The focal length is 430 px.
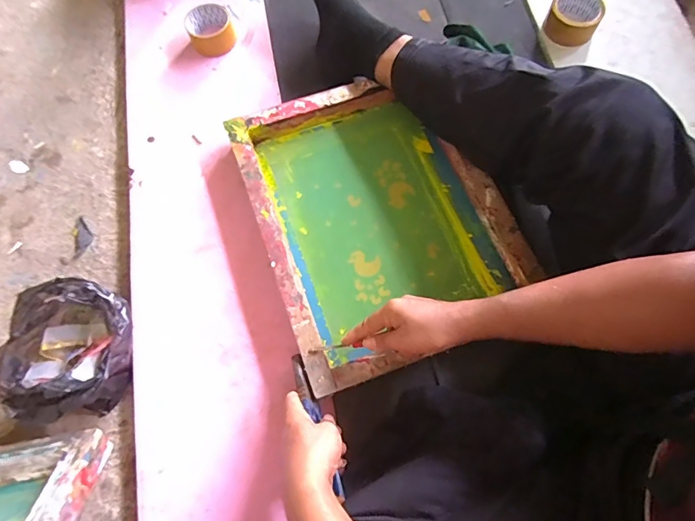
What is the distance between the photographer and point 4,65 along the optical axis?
81.7 cm

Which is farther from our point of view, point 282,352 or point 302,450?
point 282,352

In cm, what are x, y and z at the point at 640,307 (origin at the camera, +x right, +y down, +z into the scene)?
(26.9, 4.3, 38.4)

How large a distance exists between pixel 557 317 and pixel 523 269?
186 mm

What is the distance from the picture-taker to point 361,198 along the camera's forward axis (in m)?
0.688

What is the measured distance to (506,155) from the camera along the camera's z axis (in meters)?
0.554

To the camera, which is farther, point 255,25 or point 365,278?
point 255,25

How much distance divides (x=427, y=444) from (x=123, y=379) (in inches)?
16.99

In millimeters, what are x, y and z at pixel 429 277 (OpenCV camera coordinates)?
(124, 25, 645)

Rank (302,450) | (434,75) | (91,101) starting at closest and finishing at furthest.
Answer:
(302,450) < (434,75) < (91,101)

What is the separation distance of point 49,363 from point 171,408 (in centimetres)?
17.6

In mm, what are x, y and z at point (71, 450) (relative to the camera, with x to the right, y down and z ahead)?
(-346, 239, 558)

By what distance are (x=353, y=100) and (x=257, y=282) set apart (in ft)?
1.109

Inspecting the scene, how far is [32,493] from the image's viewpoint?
22.02 inches

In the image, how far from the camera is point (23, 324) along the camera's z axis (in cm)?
56.8

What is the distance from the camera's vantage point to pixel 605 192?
1.605 ft

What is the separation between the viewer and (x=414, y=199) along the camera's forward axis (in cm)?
68.7

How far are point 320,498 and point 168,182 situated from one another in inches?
20.99

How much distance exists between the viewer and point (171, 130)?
0.749 m

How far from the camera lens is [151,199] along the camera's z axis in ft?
2.298

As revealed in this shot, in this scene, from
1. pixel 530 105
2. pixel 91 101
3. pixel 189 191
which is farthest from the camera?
pixel 91 101

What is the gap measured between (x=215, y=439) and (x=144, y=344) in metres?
0.174

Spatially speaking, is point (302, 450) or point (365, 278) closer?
point (302, 450)
